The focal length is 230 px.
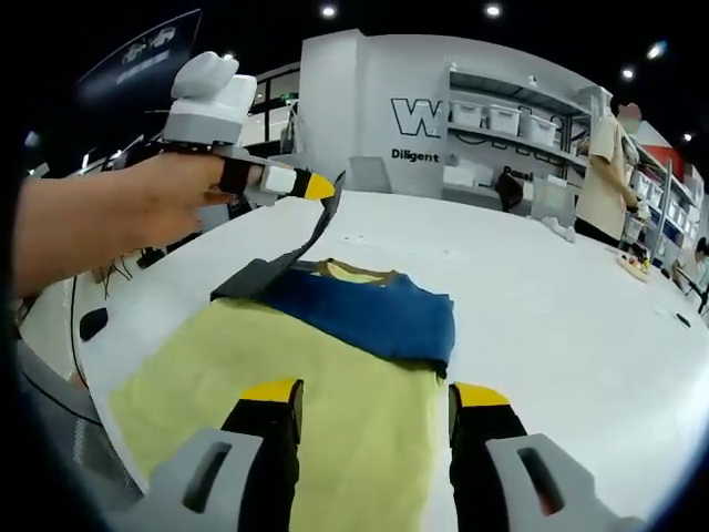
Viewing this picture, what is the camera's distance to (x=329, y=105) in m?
2.014

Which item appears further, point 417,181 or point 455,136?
point 417,181

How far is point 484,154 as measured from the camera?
2063 millimetres

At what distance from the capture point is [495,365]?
9.05 inches

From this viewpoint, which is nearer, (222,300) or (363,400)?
(363,400)

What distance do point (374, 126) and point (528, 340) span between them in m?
2.682

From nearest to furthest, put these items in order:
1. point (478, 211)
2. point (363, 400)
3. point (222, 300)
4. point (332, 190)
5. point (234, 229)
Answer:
1. point (363, 400)
2. point (332, 190)
3. point (222, 300)
4. point (234, 229)
5. point (478, 211)

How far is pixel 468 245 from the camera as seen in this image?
0.532m

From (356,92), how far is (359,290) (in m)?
2.560

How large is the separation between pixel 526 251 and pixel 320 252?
530mm

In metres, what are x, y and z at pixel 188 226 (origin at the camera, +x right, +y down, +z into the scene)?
(-0.142, -0.041, 0.141)

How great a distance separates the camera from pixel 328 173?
2400 mm

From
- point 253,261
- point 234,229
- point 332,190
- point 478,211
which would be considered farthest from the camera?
point 478,211

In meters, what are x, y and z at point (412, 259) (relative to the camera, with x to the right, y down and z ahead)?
(0.086, -0.036, 0.452)

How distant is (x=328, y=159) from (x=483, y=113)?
5.513ft

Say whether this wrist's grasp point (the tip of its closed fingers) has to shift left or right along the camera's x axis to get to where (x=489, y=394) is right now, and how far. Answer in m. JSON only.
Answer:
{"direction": "right", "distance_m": 0.041}

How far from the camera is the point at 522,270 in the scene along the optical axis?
429 millimetres

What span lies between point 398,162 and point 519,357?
2.588 m

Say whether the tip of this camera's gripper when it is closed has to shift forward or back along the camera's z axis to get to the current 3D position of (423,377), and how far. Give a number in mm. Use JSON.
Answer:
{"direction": "forward", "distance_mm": 83}

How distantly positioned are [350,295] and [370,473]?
9.24 inches

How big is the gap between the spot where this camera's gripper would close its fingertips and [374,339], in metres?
0.134

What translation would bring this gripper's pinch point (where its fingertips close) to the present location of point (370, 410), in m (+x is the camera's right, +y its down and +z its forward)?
(-0.010, 0.066, 0.062)

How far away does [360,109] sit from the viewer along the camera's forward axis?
2.095m

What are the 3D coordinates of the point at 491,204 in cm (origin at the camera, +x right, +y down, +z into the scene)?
(111.5, -67.2, 184.9)

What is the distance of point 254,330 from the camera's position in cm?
27.1

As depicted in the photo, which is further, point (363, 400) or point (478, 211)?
point (478, 211)

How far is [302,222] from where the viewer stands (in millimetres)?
656
